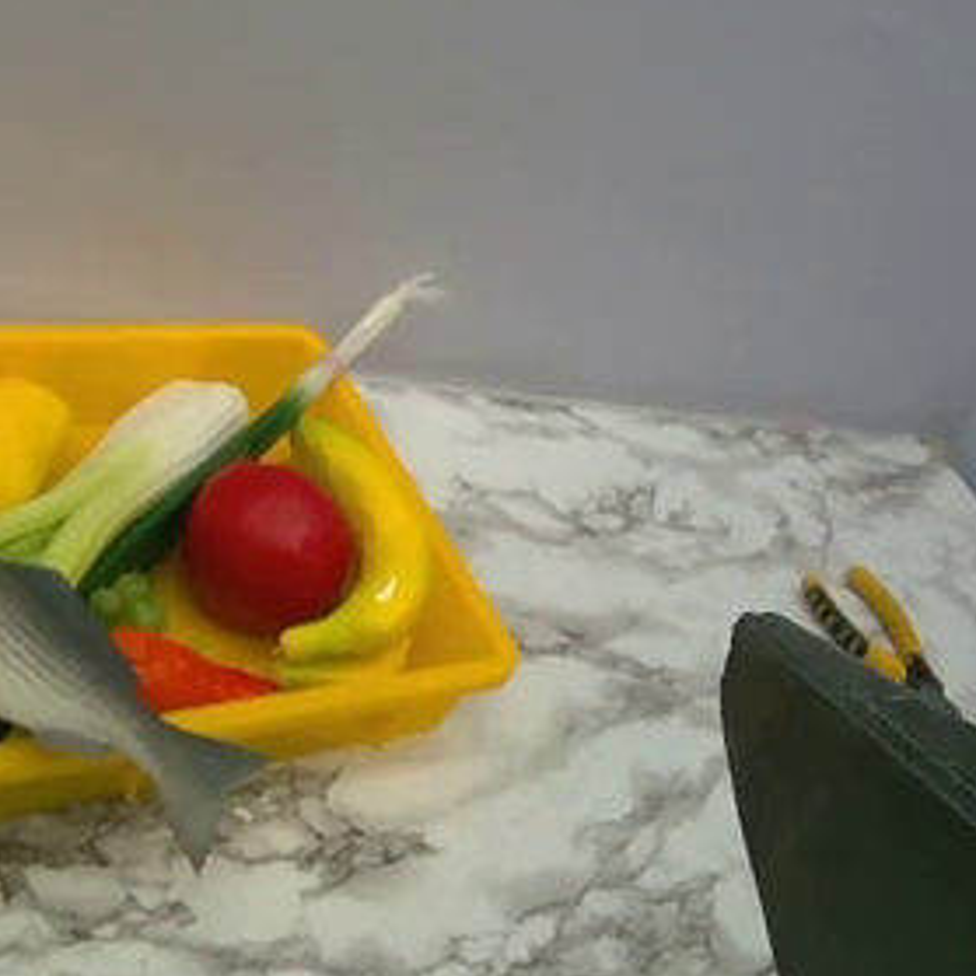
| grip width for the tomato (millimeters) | 79 |
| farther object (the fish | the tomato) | tomato |
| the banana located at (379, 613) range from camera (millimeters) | 611 |
